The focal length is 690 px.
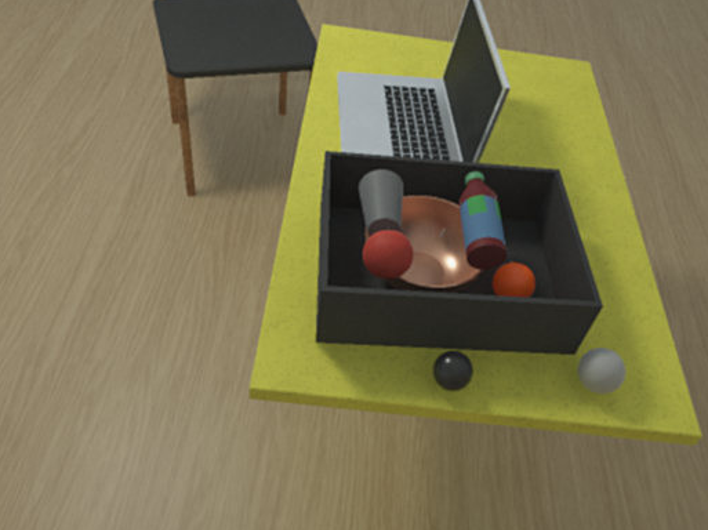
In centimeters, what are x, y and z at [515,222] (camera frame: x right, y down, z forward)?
(29.2, -7.6, 123.0)

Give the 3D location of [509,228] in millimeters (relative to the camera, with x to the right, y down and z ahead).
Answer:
(280, -66, 1219)

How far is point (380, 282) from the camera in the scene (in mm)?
1103

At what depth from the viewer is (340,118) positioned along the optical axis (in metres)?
1.374

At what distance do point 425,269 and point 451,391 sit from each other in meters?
0.237

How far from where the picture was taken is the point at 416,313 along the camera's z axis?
0.965 m

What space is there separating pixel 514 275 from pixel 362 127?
47.8cm

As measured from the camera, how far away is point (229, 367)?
1787 millimetres

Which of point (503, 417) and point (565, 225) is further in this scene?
point (565, 225)

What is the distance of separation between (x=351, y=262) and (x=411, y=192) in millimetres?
172

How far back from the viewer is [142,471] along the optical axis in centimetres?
158.0

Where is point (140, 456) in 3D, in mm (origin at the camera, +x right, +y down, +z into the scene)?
(-494, 442, 1604)

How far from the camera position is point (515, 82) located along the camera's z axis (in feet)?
5.096

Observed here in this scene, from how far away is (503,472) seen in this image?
1.660 metres

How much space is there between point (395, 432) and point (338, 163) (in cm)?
82.8

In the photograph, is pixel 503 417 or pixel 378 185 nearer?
pixel 503 417

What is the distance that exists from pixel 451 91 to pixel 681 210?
1.389 metres

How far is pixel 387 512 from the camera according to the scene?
5.139 feet

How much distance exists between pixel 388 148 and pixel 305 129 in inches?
6.70

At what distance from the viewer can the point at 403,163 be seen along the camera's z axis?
3.728 feet
